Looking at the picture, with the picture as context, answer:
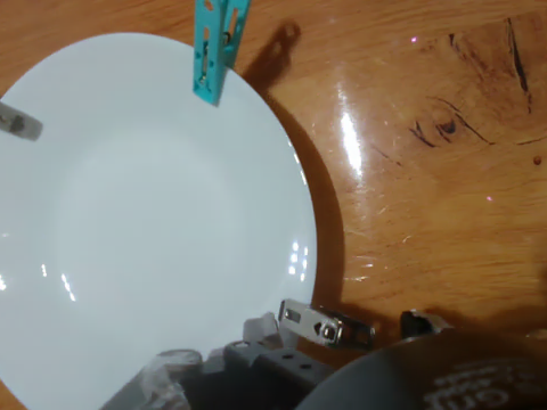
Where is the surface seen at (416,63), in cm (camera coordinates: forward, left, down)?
(24.4, -6.6, -6.6)

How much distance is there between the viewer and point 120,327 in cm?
28.3

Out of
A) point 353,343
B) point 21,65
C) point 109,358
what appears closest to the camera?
point 353,343

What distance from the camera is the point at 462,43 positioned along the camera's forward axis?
0.238m

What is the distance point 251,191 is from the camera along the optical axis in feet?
0.824

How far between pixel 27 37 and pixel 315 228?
0.719 ft

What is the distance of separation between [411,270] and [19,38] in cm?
26.5

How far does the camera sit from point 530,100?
230mm

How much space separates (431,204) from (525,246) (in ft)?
0.141

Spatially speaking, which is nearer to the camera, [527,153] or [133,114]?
[527,153]

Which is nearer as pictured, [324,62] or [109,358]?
[324,62]

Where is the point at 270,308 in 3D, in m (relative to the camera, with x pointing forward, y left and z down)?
(0.241, 0.001, 0.048)

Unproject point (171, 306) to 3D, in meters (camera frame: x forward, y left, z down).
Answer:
(0.275, 0.055, 0.055)

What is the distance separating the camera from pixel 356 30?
0.252 meters

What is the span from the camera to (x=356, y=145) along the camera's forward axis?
0.252m

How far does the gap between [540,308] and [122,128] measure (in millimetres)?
221

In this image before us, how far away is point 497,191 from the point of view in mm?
234

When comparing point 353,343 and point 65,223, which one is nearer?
point 353,343

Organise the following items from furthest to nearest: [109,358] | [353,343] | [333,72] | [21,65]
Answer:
[21,65]
[109,358]
[333,72]
[353,343]

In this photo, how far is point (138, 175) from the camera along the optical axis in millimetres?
281

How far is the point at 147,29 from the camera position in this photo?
0.285 m

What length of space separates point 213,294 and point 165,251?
0.036 meters

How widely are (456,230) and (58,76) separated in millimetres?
212
